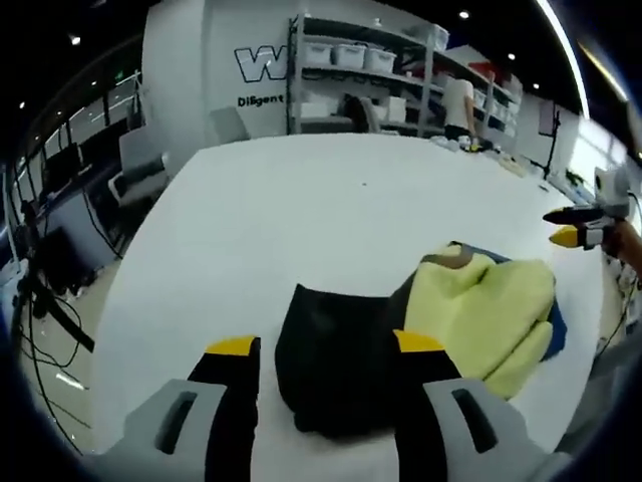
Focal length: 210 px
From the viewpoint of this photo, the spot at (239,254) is 10.5 inches away.
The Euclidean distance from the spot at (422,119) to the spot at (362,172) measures 89.6 inches.
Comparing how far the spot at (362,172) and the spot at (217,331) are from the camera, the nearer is the spot at (217,331).
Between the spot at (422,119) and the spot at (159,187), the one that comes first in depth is the spot at (159,187).
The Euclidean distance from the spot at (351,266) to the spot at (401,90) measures 126.3 inches.
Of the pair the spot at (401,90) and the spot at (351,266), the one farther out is the spot at (401,90).
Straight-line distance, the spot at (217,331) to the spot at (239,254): 4.5 inches.
